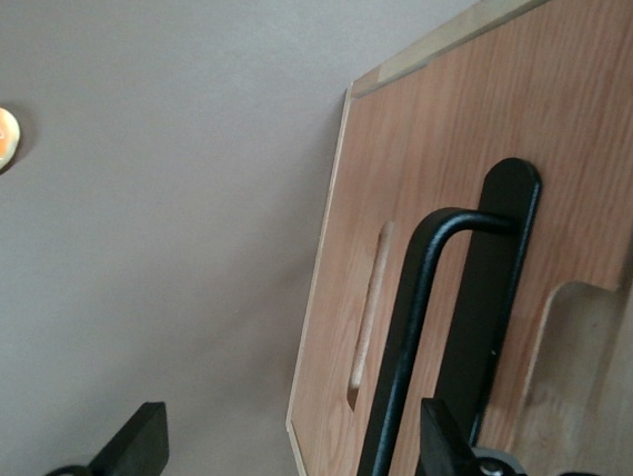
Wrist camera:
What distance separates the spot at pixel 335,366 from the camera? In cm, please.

~30.8 centimetres

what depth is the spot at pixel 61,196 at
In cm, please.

~35.3 centimetres

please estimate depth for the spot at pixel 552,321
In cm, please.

~13.4 centimetres

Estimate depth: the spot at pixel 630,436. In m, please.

~0.107 metres

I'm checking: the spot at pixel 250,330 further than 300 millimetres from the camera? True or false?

True

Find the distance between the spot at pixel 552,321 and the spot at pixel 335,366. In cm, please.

~19.6 centimetres

